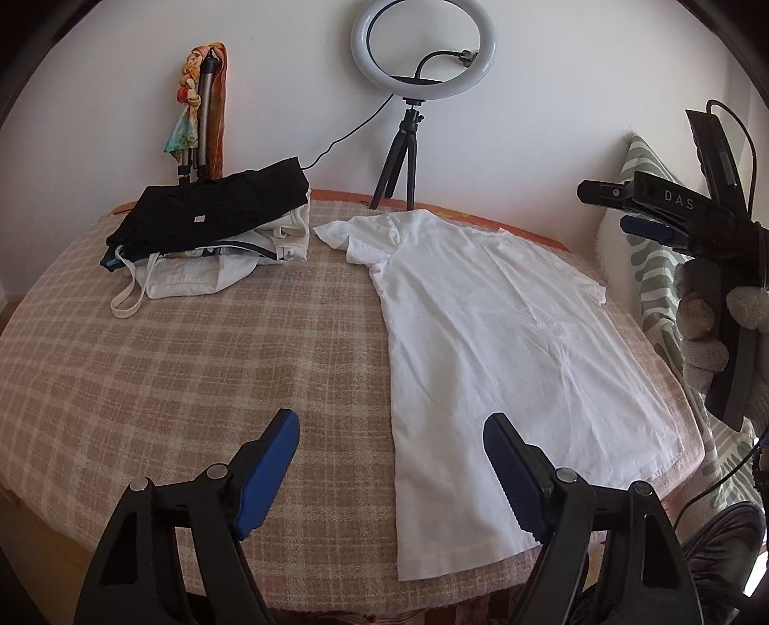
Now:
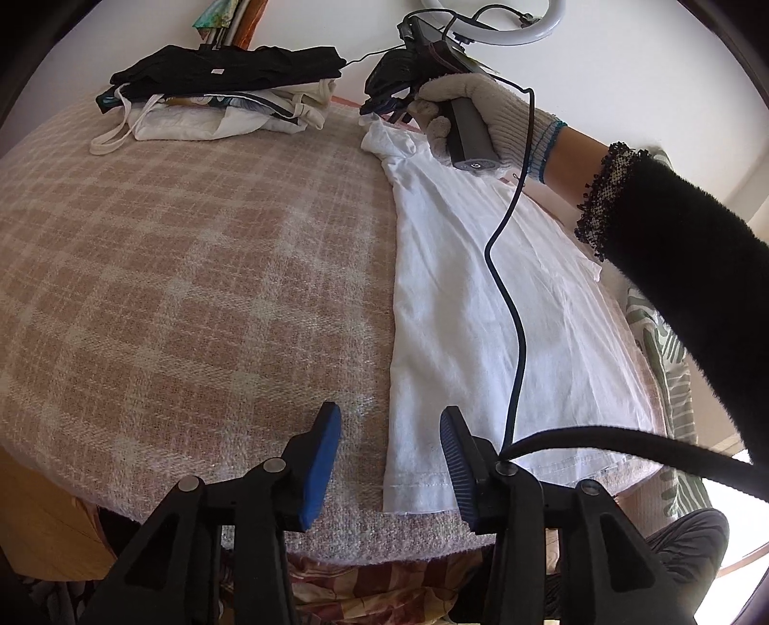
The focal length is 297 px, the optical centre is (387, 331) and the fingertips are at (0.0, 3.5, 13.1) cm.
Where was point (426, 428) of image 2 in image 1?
[424, 522]
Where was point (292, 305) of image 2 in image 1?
[315, 448]
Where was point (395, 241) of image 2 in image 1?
[389, 364]
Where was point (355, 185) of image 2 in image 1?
[348, 311]
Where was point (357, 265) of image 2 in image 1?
[360, 399]
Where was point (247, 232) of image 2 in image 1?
[268, 392]
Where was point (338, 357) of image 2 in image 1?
[354, 482]
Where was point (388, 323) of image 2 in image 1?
[390, 445]
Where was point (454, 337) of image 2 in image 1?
[444, 443]
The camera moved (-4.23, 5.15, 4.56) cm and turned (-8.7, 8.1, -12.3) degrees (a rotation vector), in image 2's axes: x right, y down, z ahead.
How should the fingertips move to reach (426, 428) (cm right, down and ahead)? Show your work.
Match in image 1: (424, 522)
Lens distortion: large, but it has little effect on this depth
Corrected for the turn = (424, 522) rotated by (8.7, -8.1, 12.3) degrees = (347, 463)
Disparity in x = 347 - 426 = -79 px
Pixels from centre = 347 - 387 = -40 px
Depth = (focal length · move right - pixels from centre · move ahead) / disparity = (297 · (-4.23) - (-40) · 4.56) / (-79) = (-1256.31 - (-182.4)) / (-79) = -1073.91 / (-79) = 13.6 cm
Right of the camera ≈ 1.9 cm
Down from the camera ≈ 4.7 cm
Offset = (right, down, depth) - fingertips = (1.9, 4.7, 13.6) - (0.0, 3.5, 13.1) = (1.9, 1.2, 0.5) cm
Between the fingers? maybe
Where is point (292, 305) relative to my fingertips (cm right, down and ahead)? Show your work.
Match in image 1: (315, 448)
Lens distortion: too large to triangulate
Depth ≈ 14.5 cm
Right of the camera ≈ -4.8 cm
Down from the camera ≈ -1.3 cm
Offset = (right, down, depth) - fingertips = (-4.8, -1.3, 14.5) - (0.0, 3.5, 13.1) = (-4.8, -4.8, 1.4) cm
Between the fingers? no
